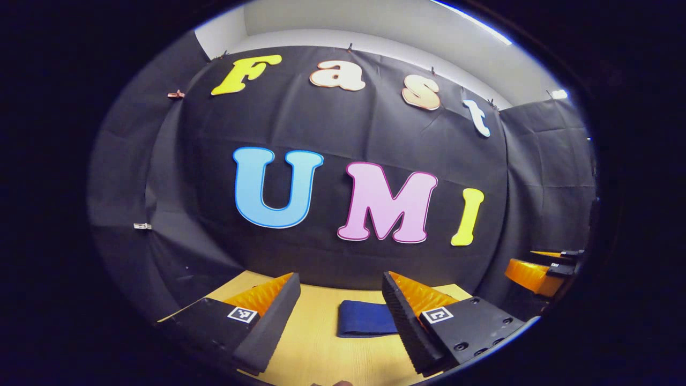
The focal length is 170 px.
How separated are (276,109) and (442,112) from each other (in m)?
0.728

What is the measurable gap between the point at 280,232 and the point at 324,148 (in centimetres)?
36.0

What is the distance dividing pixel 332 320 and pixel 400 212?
1.667 feet

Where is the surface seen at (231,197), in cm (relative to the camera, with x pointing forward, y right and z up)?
(52.3, -39.6, -0.8)

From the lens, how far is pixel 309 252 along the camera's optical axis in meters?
0.573

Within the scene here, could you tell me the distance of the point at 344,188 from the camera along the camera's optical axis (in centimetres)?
56.8

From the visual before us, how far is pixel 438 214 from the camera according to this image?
592mm

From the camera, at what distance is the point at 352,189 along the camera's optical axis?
0.569m

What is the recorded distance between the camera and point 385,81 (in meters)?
0.595

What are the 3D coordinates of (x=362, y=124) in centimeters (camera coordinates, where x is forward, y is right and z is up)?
(56.9, 7.0, 29.1)

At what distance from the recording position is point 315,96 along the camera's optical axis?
552 millimetres

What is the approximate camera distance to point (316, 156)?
551 mm

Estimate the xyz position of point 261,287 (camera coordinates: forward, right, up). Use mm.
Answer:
(94, -56, -72)

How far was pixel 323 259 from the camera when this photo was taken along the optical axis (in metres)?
0.579

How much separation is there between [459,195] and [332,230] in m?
0.546

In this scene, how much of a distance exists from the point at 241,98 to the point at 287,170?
42.4 centimetres

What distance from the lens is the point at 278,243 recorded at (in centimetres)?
55.9

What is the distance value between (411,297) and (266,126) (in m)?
0.648
